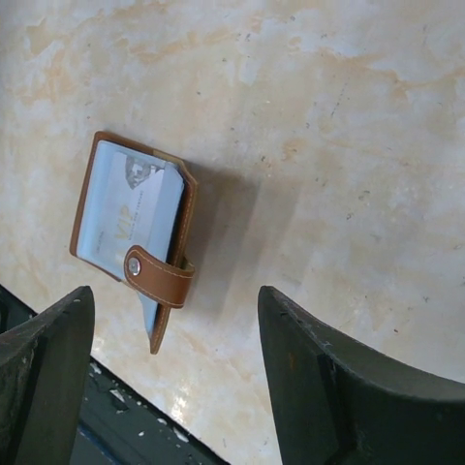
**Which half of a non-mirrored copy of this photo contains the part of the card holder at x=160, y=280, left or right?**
left

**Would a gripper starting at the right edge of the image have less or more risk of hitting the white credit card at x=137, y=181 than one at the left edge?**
less

